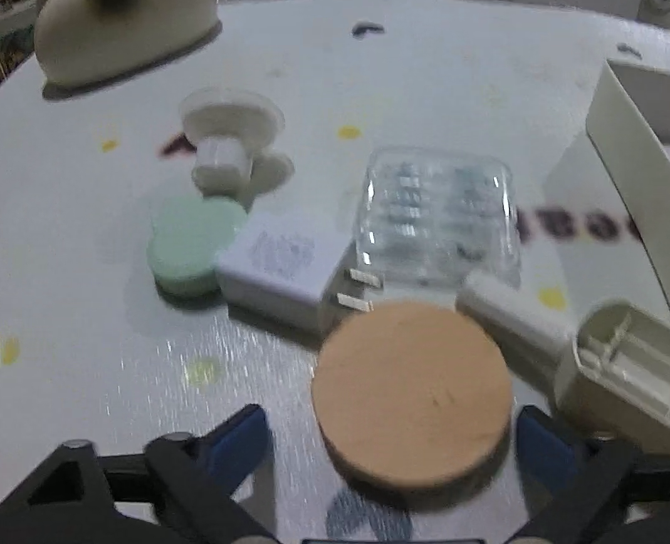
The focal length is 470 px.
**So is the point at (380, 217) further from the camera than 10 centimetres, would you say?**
Yes.

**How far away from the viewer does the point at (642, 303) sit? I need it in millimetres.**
Its depth is about 177 millimetres.

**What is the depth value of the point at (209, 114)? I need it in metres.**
I'd say 0.209 metres.

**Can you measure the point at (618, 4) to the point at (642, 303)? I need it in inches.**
My estimate is 43.1 inches.

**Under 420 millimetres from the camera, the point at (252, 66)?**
Yes.

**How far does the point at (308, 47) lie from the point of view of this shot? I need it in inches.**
Around 13.5 inches.

